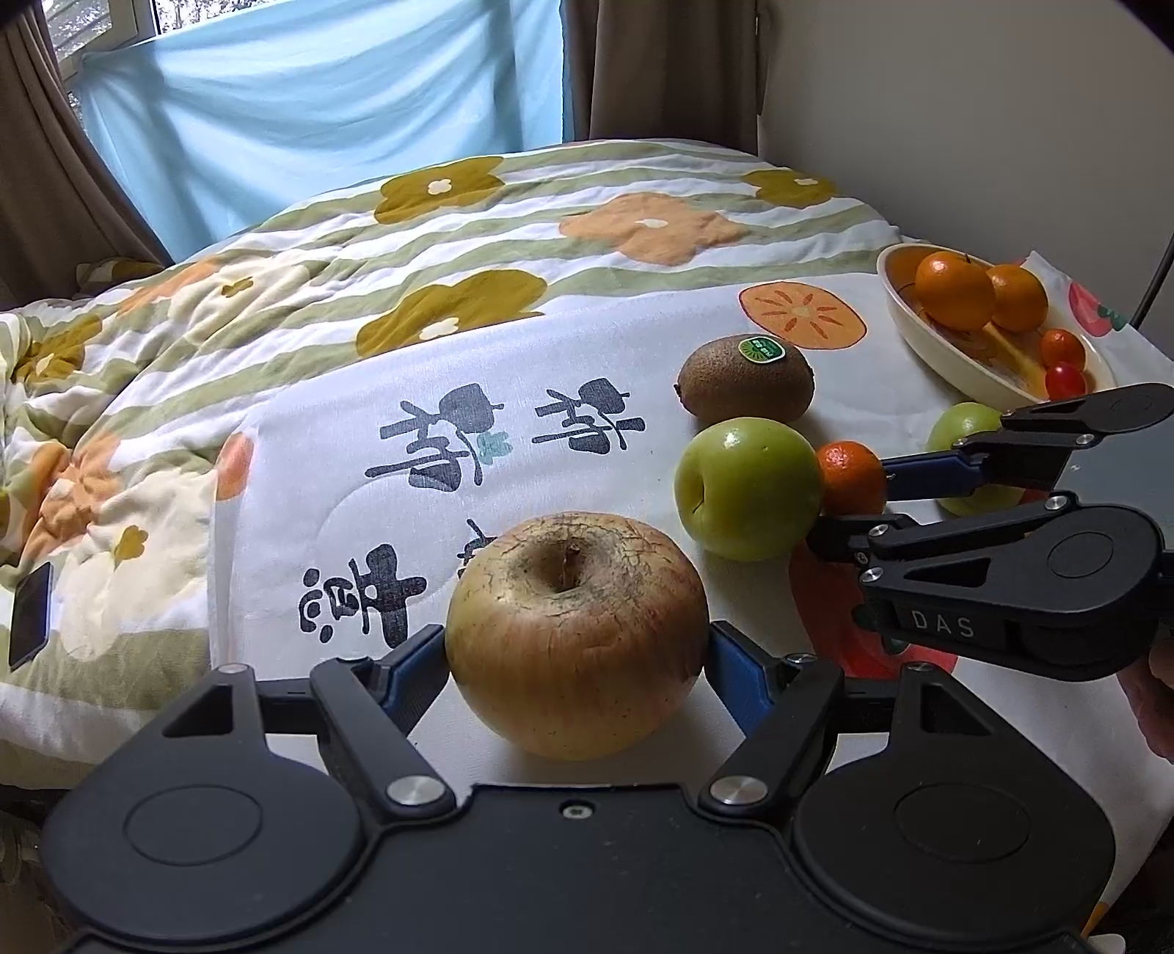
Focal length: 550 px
Question: Planning a pinch grasp: is the wrinkled brown apple narrower than the 4 cm finger gap?
a: Yes b: No
Answer: b

Question: Which is further off, the green fruit at (x=748, y=488) or the bowl?
a: the bowl b: the green fruit
Answer: a

